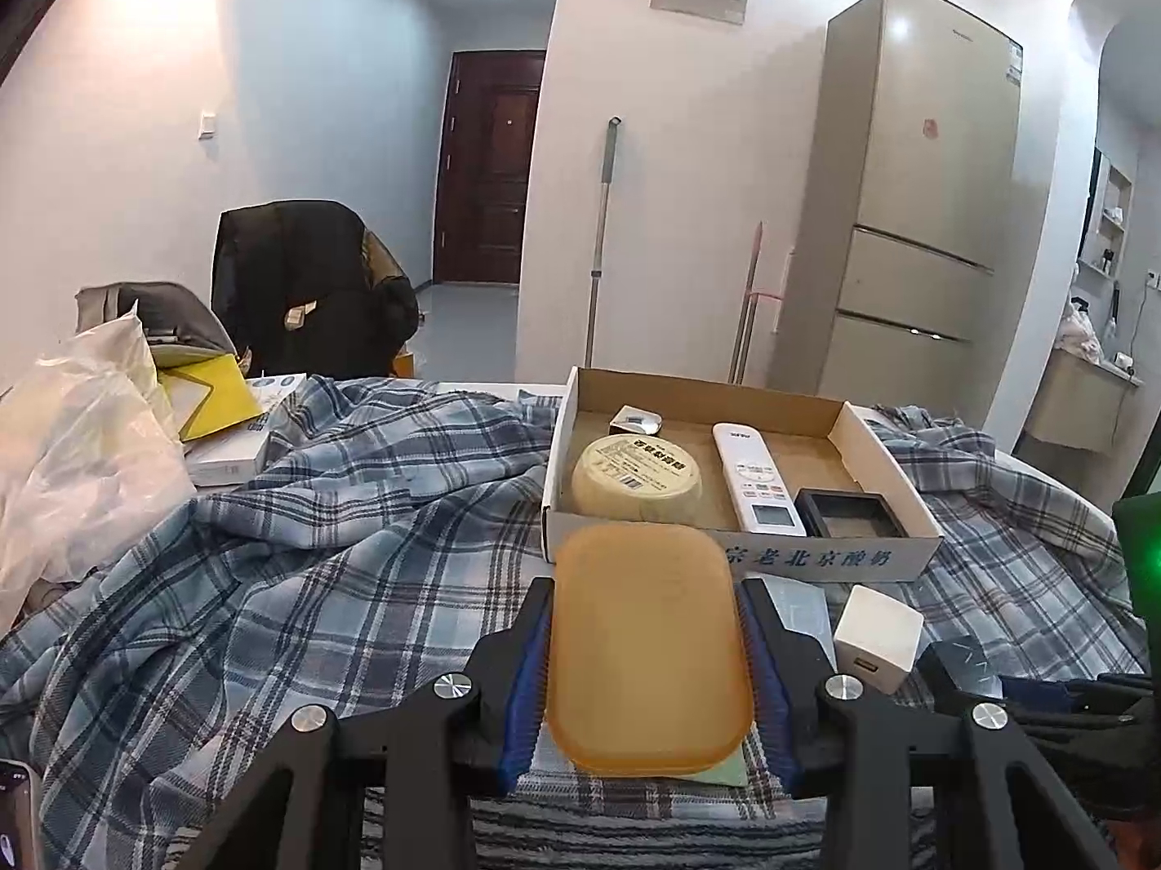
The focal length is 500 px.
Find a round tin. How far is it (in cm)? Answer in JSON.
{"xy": [637, 472], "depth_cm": 26.8}
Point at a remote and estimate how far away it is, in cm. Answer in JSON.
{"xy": [749, 472], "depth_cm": 34.7}
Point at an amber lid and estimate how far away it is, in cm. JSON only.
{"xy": [646, 649], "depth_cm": 9.8}
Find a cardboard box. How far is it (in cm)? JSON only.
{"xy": [869, 461], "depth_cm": 37.3}
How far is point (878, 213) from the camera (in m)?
1.138
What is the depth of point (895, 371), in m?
1.373
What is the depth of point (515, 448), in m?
0.357
